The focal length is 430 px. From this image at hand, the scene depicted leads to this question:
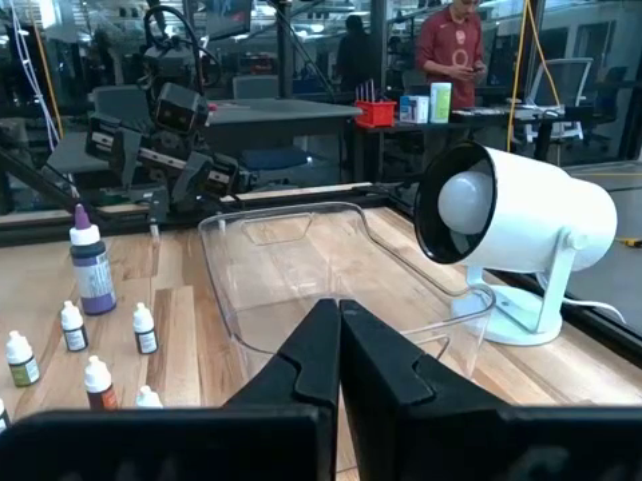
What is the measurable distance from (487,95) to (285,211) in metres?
2.81

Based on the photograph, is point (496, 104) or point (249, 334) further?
point (496, 104)

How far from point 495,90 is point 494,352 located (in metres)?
3.13

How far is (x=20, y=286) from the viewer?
0.52m

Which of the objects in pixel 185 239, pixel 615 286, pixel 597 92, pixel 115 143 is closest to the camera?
pixel 115 143

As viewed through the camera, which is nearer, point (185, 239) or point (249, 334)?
point (249, 334)

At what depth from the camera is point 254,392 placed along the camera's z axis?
0.202 feet

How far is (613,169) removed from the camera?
4.00m

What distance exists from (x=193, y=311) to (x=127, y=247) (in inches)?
9.62

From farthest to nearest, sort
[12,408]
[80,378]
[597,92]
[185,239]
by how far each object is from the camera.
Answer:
1. [597,92]
2. [185,239]
3. [80,378]
4. [12,408]

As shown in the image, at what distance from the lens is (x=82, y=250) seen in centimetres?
43.3

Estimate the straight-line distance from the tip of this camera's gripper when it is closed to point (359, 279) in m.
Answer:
0.44

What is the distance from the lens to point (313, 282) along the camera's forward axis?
535 millimetres

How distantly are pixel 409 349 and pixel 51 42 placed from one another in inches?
126.78

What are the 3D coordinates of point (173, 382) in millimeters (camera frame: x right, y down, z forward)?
(-125, 121, 360)

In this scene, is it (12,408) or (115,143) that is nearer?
(12,408)

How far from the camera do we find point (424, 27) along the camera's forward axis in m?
2.59

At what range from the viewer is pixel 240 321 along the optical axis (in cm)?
45.1

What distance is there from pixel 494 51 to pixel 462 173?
10.441 ft

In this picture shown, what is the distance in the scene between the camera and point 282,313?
0.47 m

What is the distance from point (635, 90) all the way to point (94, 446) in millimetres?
4717

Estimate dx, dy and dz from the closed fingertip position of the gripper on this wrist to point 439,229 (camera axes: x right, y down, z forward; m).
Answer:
(0.108, -0.030, 0.313)

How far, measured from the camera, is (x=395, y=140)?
3.12m

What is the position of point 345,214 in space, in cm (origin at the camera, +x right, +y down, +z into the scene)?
(4.4, -4.7, 79.0)

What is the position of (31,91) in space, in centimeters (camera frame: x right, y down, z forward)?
(-179.1, -92.2, 257.6)

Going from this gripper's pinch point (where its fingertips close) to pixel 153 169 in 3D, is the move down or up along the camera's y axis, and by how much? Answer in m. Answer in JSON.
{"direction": "up", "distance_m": 0.109}

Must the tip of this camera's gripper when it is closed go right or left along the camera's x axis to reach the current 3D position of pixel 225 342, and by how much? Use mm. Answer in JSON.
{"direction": "left", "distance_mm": 98}
